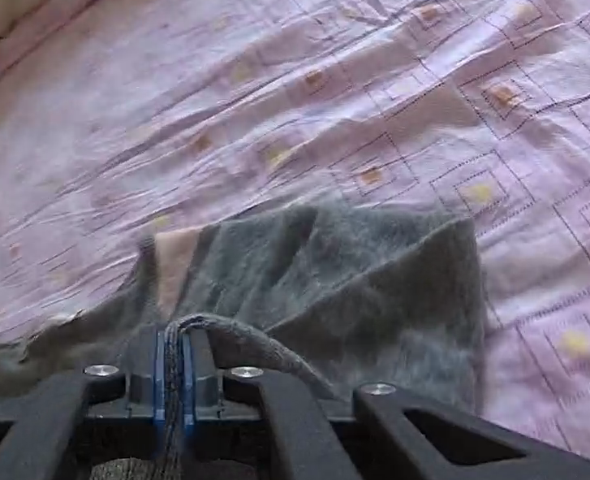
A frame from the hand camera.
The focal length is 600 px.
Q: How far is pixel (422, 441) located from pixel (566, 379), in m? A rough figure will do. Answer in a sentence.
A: A straight line from pixel (422, 441) to pixel (566, 379) would be 0.17 metres long.
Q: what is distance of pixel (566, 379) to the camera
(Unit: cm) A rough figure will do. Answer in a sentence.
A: The estimated depth of pixel (566, 379) from the camera is 21 centimetres.
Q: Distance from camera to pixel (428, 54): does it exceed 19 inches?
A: no
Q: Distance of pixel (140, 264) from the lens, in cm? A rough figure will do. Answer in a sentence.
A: From where the picture was taken, pixel (140, 264) is about 34 centimetres away.
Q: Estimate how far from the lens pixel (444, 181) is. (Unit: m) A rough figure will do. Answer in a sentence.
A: Pixel (444, 181) is at a depth of 0.29 metres.
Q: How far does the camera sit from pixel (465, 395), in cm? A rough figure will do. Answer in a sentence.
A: Seen from the camera, pixel (465, 395) lies at a depth of 22 centimetres.
